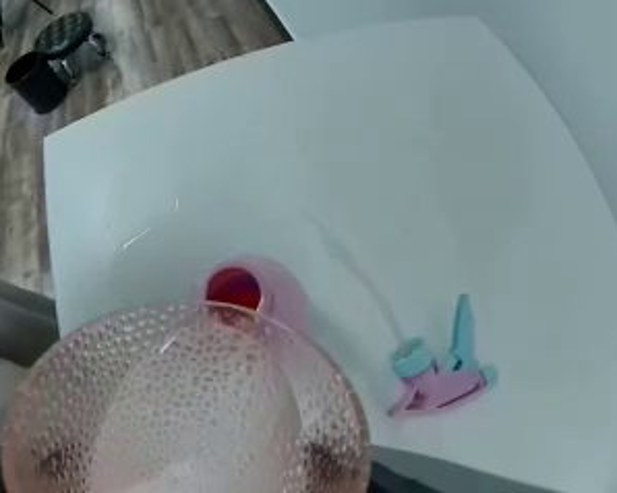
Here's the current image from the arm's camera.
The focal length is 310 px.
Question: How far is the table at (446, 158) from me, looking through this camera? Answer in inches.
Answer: 12.7

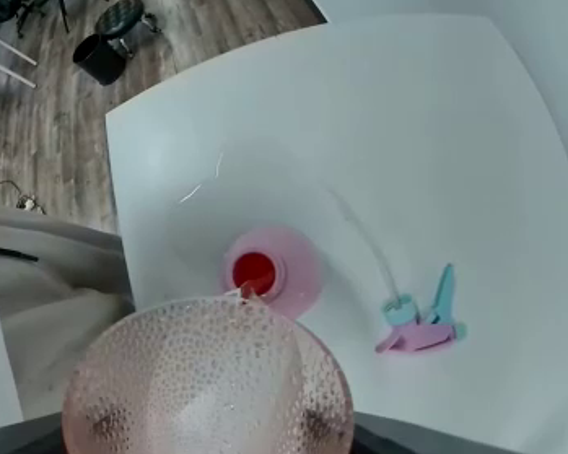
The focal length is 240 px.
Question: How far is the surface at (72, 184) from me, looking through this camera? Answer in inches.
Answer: 48.5

